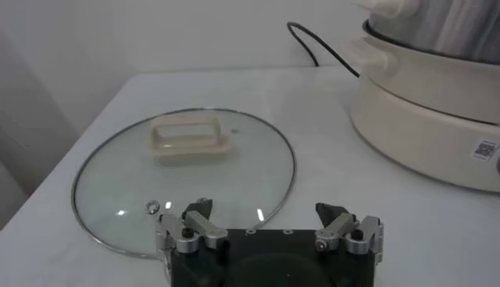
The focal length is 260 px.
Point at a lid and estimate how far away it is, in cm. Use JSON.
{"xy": [214, 154], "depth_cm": 35.4}
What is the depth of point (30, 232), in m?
0.26
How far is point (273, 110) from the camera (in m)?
0.46
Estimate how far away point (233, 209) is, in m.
0.28
